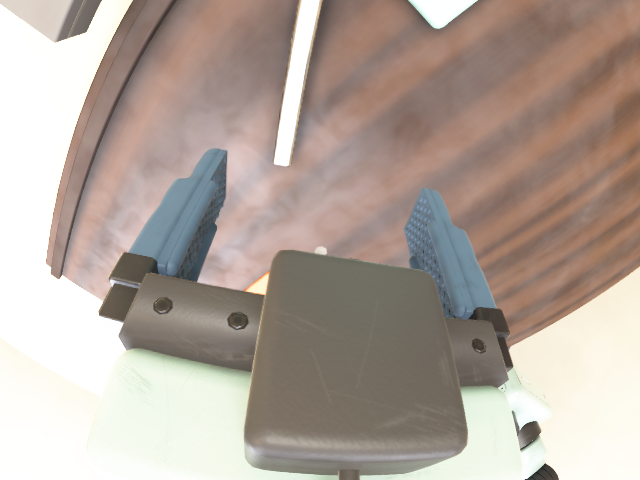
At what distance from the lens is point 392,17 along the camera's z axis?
0.141 m

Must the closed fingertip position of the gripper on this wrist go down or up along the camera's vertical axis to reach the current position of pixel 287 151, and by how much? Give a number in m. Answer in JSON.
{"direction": "up", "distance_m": 0.030}

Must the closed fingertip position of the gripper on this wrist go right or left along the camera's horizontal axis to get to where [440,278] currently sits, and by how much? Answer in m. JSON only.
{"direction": "right", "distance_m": 0.046}

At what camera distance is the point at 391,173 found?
20.8 centimetres

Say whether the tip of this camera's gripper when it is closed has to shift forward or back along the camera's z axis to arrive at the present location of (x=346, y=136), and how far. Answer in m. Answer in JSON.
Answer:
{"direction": "forward", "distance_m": 0.035}

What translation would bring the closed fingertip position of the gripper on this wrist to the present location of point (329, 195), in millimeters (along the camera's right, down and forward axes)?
(5, -7, 66)

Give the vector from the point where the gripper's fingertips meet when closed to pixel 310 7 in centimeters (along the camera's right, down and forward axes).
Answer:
(-0.6, -9.0, -2.7)

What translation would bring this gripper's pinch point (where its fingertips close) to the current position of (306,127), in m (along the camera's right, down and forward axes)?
(-0.009, -0.045, 0.032)

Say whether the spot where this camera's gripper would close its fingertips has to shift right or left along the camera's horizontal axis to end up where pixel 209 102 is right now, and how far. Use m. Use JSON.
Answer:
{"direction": "left", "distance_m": 0.069}

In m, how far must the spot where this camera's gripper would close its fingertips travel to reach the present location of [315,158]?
0.055

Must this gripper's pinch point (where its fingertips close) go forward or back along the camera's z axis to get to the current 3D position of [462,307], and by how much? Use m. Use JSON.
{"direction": "back", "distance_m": 0.058}

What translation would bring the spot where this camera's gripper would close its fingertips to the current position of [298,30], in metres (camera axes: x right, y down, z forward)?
(-0.012, -0.082, -0.017)

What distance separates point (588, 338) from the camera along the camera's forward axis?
3.312ft

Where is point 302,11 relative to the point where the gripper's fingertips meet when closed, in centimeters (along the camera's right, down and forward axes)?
(-1.0, -8.9, -2.5)

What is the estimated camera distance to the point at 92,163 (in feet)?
0.660

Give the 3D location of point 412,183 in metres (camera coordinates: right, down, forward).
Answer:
(0.064, -0.039, 0.213)

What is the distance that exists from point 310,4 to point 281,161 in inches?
3.86

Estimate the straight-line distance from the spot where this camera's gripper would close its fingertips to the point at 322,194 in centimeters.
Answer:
6.6
